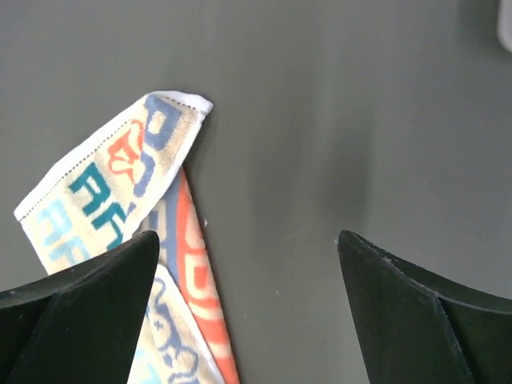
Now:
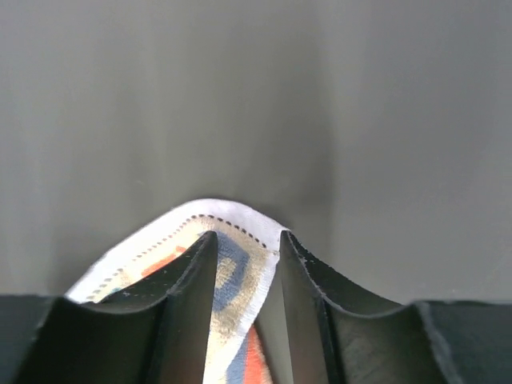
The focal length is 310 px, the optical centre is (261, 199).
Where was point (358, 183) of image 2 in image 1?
[261, 62]
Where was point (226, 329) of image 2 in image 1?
[164, 162]
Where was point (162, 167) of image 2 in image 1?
[138, 52]
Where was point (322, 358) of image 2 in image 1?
on the gripper
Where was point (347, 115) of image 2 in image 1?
[258, 16]
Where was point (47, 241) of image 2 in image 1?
[48, 110]
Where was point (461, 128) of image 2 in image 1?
[321, 24]
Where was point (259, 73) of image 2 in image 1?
out of view
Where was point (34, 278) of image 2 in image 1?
[34, 140]
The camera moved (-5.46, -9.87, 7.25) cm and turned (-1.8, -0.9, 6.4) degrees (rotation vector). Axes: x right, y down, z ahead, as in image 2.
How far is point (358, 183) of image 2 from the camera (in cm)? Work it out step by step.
In image 1: (261, 62)
Lens distortion: small
Without the rotation = (261, 62) rotated by (1.8, 0.9, -6.4) degrees = (250, 51)
Parallax in y = 51 - 183 = -132 px
Pixels from centre = 51 - 199 = -148 px
Depth = (focal length * move down - pixels from centre * move ahead) / parallax = (310 * (-9.87) - (-148) * 7.25) / (-132) = (-3059.7 - (-1073)) / (-132) = -1986.7 / (-132) = 15.1 cm
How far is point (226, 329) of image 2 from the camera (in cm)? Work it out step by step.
In image 1: (164, 162)
Lens distortion: small
Without the rotation = (164, 162) rotated by (1.8, 0.9, -6.4) degrees = (165, 163)
Parallax in y = 163 - 329 = -166 px
Pixels from centre = 163 - 199 = -36 px
Depth = (focal length * move down - pixels from centre * move ahead) / parallax = (310 * (-9.87) - (-36) * 7.25) / (-166) = (-3059.7 - (-261)) / (-166) = -2798.7 / (-166) = 16.9 cm
